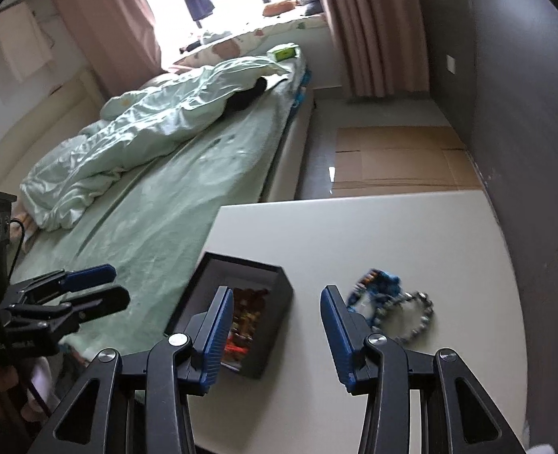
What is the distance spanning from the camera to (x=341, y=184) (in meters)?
1.024

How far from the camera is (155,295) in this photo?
0.340 meters

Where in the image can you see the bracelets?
(392, 299)

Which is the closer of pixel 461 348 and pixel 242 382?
pixel 461 348

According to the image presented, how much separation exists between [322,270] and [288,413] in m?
0.171

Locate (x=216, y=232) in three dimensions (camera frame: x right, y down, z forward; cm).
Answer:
(-10.0, 0.9, 39.1)

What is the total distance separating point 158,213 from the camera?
482 millimetres

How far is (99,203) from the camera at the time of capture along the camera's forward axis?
26.36 inches

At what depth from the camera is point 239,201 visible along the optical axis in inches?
19.78

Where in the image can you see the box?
[272, 279]

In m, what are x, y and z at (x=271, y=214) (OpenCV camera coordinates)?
(-0.012, -0.019, 0.381)

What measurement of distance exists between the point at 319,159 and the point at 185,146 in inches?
27.88

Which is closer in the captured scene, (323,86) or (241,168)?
(241,168)

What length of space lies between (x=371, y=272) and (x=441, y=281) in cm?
8.9

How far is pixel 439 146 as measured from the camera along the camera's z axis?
0.990 metres

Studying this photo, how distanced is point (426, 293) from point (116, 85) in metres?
2.496

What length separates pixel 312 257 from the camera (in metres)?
0.311

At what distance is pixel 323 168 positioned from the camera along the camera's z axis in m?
1.127

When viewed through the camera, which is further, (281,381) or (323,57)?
(323,57)
